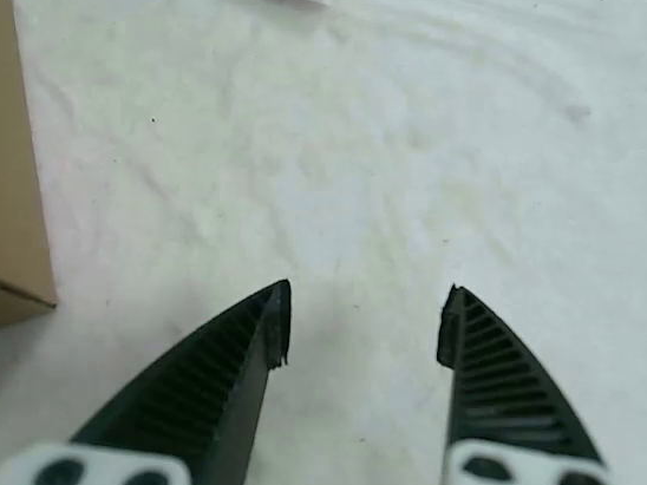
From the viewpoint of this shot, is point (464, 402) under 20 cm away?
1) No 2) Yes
2) Yes
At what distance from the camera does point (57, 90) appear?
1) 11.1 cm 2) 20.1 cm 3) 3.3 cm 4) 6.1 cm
2) 20.1 cm
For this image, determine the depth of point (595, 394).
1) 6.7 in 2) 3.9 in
1) 6.7 in
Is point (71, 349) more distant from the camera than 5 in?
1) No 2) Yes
2) Yes
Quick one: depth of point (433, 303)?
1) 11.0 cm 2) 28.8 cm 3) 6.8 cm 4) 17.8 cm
4) 17.8 cm
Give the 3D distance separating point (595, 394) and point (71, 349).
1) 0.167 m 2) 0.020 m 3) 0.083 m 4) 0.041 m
1) 0.167 m
